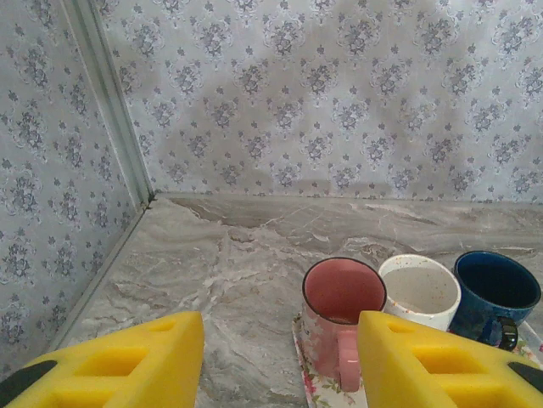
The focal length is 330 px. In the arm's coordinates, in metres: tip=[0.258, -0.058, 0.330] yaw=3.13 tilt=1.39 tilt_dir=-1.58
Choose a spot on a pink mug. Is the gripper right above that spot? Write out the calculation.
Pink mug: at (344, 293)
Going straight down, the gripper lands: below the picture
Offset right in the picture: about 0.074 m
Offset up in the picture: about 0.201 m
Picture right, in the arm's axes = (cos(yaw), sin(yaw)) = (cos(3.13), sin(3.13)) = (-1.000, 0.012)
Picture up, in the arm's axes = (-sin(yaw), cos(yaw)) = (-0.012, -1.000)
Move = offset right * picture right + offset up * picture up = 0.074 * (-1.000, 0.012) + 0.201 * (-0.012, -1.000) = (-0.076, -0.200) m
Target = tip + move = (0.258, -0.058) + (-0.076, -0.200) = (0.182, -0.258) m
Length of the move = sqrt((-0.076)^2 + (-0.200)^2) = 0.214 m
Lined up (within 0.02 m)? 0.214 >= 0.02, so no
